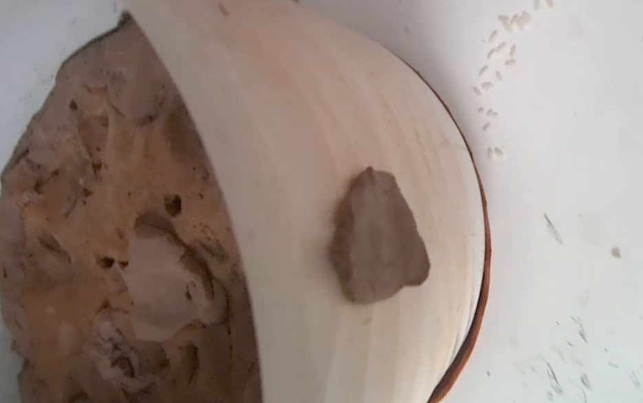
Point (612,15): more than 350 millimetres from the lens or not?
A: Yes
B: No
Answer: B
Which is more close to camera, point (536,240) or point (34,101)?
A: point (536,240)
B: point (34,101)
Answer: B
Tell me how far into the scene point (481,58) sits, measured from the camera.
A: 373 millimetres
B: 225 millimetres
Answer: B
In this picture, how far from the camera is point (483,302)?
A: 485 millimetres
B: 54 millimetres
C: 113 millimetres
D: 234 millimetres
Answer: D
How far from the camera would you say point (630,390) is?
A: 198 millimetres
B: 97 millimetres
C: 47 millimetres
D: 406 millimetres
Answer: A
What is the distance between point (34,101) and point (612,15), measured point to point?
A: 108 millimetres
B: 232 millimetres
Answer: B
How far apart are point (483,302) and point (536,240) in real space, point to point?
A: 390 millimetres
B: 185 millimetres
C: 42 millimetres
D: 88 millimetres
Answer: C
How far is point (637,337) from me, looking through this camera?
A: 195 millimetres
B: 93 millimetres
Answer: A
